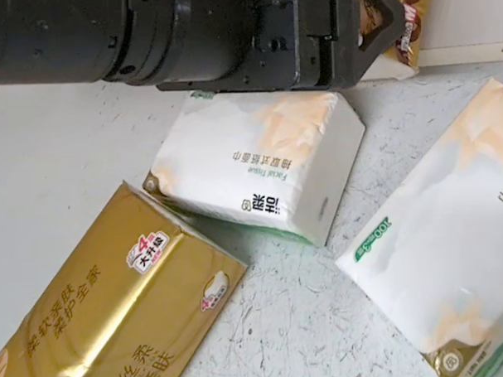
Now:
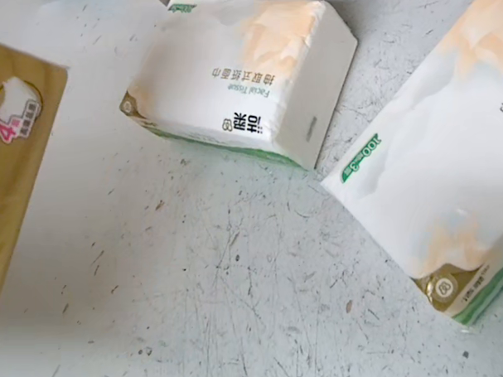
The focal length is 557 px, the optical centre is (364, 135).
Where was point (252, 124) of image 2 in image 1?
[270, 205]
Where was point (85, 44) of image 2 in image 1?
[104, 121]
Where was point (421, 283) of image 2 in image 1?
[429, 357]
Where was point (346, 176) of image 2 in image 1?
[360, 256]
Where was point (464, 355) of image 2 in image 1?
out of view
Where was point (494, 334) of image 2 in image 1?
out of view
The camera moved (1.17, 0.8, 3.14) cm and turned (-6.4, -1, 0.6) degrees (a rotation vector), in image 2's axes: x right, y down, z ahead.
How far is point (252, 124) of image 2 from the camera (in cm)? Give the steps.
Same point in image 1: (270, 205)
Lens distortion: small
Without the rotation = (270, 205) rotated by (6.4, 1, -0.6) degrees = (281, 143)
Disparity in x = 281 − 252 = 29 px
Pixels from centre = 281 − 364 = -83 px
Depth = (focal length × move right − pixels from centre × move ahead) ÷ disparity = (557 × 1.17 − (-83) × 3.14) ÷ 29 = (651.69 − (-260.62)) ÷ 29 = 912.31 ÷ 29 = 31.5 cm
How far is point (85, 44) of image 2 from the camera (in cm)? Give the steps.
Same point in image 1: (104, 121)
Lens distortion: small, but non-square pixels can throw off triangulation
Depth by eye ≈ 52.0 cm
